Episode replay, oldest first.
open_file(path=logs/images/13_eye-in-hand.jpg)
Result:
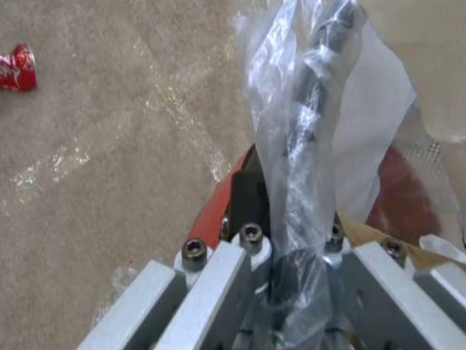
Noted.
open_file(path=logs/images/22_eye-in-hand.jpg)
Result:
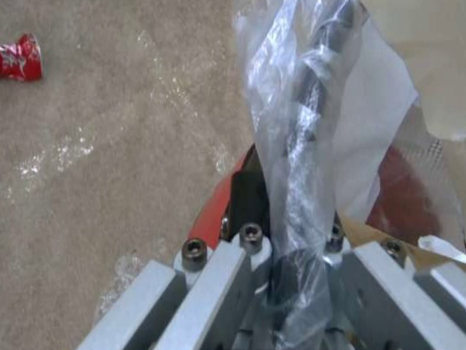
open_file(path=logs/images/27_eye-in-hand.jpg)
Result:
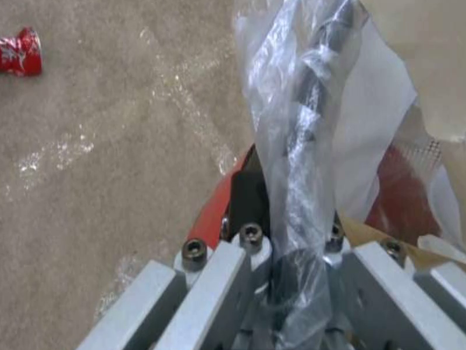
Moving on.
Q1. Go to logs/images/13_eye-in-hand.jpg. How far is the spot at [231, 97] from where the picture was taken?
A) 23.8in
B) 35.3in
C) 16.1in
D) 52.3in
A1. A

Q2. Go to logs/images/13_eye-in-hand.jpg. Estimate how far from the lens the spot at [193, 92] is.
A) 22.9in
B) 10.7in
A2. A

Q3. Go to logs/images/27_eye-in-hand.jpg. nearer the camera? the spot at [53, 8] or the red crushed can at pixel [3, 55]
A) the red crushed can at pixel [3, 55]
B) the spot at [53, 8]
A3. A

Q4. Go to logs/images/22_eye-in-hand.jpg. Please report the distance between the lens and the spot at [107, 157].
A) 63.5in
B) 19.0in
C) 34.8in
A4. B

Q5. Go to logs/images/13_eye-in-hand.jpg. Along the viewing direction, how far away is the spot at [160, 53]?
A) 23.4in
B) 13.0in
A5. A

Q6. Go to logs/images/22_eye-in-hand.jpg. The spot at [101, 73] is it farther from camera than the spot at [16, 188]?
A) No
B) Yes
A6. B

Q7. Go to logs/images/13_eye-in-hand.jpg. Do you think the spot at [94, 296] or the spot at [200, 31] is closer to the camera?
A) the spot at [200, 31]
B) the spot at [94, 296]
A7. B

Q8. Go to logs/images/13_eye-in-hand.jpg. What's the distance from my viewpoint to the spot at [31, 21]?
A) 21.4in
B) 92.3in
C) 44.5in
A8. A

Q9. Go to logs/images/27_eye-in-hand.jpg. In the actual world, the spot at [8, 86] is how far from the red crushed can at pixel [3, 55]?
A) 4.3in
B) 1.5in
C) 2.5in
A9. B

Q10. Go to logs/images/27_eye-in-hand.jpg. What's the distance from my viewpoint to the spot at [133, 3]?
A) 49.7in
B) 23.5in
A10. B

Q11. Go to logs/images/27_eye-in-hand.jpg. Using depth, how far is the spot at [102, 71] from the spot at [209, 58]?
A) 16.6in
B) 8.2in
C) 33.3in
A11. B

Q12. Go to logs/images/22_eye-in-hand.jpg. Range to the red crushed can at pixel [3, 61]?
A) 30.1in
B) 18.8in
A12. B

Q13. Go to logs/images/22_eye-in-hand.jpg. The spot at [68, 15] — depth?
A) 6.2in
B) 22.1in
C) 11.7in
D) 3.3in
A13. B

